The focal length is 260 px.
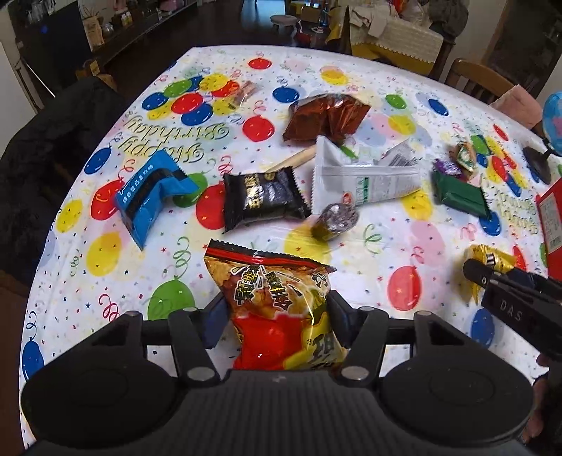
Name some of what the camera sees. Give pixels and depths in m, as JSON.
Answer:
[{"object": "wooden stick", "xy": [291, 159], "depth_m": 0.268}]

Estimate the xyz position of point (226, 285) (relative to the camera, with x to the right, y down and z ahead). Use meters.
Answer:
(-0.026, 0.026, 0.130)

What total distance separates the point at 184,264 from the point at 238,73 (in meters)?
0.320

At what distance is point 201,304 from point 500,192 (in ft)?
1.379

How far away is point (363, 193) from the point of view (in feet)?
0.783

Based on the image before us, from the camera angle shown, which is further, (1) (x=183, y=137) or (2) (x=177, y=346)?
(1) (x=183, y=137)

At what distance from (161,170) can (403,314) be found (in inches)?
9.77

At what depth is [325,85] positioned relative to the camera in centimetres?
36.0

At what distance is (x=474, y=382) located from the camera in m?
0.045

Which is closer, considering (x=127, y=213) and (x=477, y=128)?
(x=127, y=213)

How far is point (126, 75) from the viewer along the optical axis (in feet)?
5.372

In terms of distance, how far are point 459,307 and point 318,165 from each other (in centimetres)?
20.0

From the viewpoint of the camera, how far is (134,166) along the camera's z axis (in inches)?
10.41

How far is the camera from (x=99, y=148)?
0.280m

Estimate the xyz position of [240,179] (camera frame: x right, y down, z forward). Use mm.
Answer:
(-33, -47, 222)

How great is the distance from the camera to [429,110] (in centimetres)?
35.8

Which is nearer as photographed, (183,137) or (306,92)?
(183,137)

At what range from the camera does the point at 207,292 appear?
20.7cm
